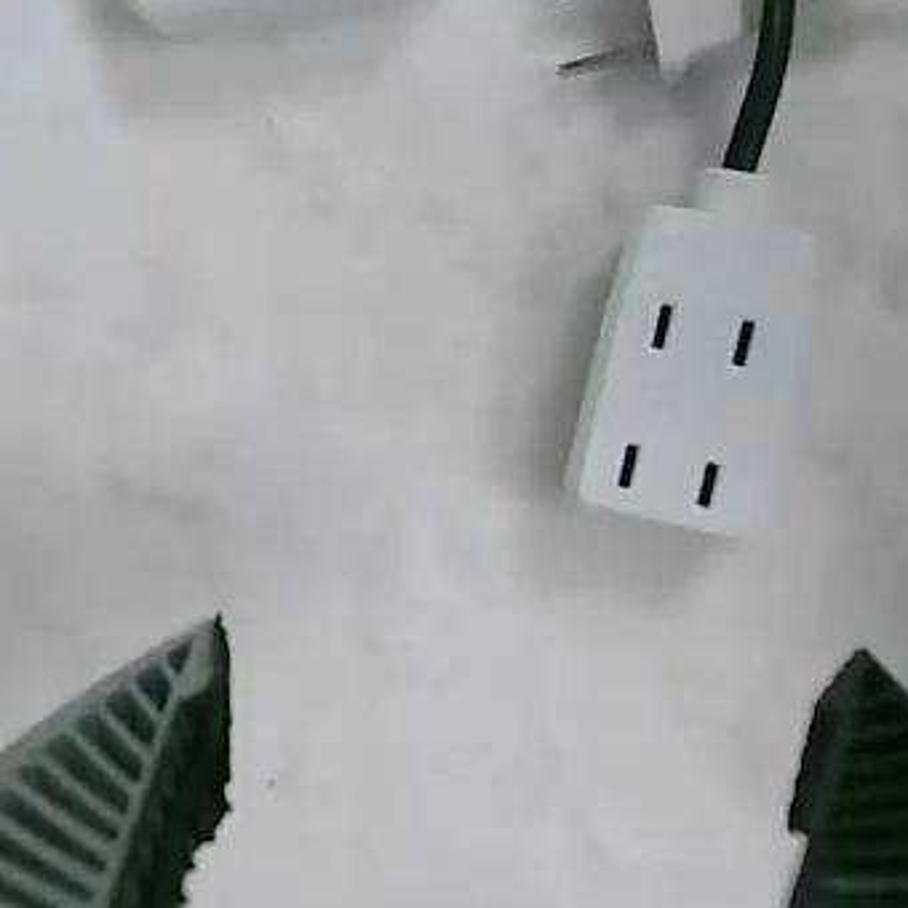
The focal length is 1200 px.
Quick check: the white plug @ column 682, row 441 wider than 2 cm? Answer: Yes.
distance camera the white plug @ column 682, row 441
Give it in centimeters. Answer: 19.0 cm.
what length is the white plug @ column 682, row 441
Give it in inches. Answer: 2.2 in.
